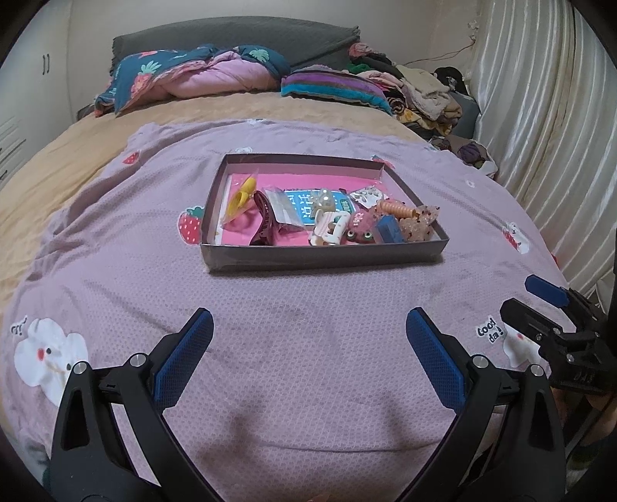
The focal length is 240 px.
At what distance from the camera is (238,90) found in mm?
1039

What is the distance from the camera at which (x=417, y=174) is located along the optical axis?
0.49 meters

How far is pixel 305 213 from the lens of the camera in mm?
330

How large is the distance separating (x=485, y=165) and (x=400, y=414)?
5.663 ft

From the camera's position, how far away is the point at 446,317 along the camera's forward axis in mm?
234

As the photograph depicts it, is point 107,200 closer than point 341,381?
No

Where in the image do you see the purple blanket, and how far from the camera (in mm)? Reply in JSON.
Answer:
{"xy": [308, 309], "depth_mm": 222}

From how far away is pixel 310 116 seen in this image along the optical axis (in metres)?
0.76

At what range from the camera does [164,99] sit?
90.5cm

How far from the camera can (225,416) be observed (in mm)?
140

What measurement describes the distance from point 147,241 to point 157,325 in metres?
0.12

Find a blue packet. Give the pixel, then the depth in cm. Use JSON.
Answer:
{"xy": [305, 206], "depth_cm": 34.1}

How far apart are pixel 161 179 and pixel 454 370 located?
1.393 feet

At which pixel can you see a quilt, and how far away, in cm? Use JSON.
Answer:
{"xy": [193, 77], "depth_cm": 86.0}

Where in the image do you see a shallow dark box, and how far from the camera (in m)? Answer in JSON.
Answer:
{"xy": [319, 260], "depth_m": 0.249}

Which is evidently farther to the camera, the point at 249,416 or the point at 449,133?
the point at 449,133

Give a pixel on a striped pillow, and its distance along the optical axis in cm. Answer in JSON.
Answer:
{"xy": [331, 86], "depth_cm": 101.1}

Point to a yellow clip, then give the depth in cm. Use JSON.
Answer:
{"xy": [241, 196], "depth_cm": 28.8}

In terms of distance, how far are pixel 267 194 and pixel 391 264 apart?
0.18 m

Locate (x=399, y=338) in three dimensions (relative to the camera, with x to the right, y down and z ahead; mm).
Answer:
(91, 91, 211)

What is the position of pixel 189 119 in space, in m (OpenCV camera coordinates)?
(-0.395, -0.420, 0.640)

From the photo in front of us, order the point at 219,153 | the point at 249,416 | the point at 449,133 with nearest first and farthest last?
the point at 249,416
the point at 219,153
the point at 449,133

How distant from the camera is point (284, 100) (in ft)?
3.05
